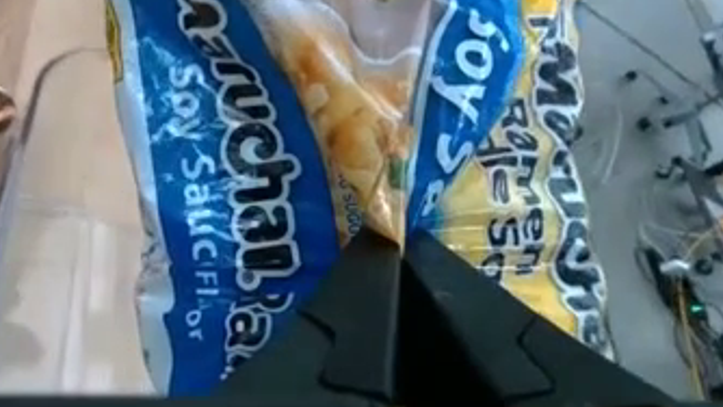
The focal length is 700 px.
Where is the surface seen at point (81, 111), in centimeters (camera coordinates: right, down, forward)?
(-15.5, -5.1, 37.9)

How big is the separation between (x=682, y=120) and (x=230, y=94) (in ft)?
14.410

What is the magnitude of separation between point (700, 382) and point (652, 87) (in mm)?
2011

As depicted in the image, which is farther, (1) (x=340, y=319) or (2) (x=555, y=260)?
(2) (x=555, y=260)

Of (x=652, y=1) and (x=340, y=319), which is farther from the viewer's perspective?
(x=652, y=1)

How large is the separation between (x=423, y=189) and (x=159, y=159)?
1.66 inches

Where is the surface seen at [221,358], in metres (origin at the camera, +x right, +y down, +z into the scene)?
(-0.022, 0.024, 0.112)

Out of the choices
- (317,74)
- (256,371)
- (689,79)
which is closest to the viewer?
(256,371)

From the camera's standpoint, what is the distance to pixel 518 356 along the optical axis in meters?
0.068

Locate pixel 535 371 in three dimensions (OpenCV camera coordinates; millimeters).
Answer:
(15, 15, 65)

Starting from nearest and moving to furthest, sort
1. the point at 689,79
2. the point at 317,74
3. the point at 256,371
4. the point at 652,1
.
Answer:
1. the point at 256,371
2. the point at 317,74
3. the point at 689,79
4. the point at 652,1

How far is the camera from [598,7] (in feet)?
13.913

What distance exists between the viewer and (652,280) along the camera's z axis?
299.1 cm

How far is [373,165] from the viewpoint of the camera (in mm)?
102

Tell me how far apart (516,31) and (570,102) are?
0.018 m

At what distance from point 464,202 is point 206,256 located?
0.139 feet

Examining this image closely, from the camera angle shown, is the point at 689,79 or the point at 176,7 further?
the point at 689,79

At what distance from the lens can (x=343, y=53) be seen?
10.7 centimetres

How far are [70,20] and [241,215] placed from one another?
1.136 feet

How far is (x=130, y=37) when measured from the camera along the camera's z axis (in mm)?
112

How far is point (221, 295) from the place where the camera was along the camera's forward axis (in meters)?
0.112

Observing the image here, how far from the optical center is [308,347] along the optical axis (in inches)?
2.68

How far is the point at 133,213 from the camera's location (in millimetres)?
375
